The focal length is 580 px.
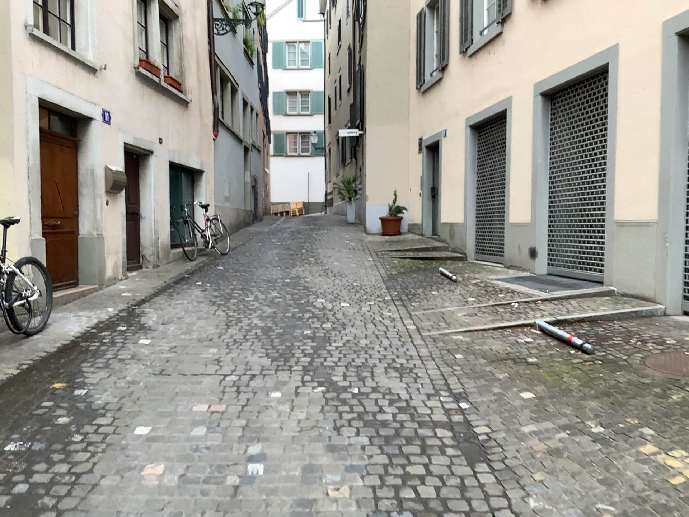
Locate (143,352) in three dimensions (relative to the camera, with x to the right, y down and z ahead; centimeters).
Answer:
(-155, 74, 456)

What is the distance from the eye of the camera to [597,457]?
2807 millimetres

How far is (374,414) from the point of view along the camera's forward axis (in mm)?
3418

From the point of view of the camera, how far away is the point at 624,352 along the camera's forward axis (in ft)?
13.9

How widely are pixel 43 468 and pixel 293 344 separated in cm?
234

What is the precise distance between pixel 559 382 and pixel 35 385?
11.3ft

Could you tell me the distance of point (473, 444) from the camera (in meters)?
3.04

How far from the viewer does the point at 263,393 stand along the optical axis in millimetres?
3729

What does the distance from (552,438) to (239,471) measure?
1622 mm

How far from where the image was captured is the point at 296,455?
2.92 m

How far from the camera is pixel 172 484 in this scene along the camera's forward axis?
261 centimetres

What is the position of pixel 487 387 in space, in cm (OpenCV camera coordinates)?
(98, 85, 381)

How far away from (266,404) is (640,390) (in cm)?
230

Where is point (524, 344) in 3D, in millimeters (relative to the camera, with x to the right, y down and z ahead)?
(1510, 697, 4672)

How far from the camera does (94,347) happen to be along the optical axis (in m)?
4.70

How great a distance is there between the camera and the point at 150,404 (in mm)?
3510
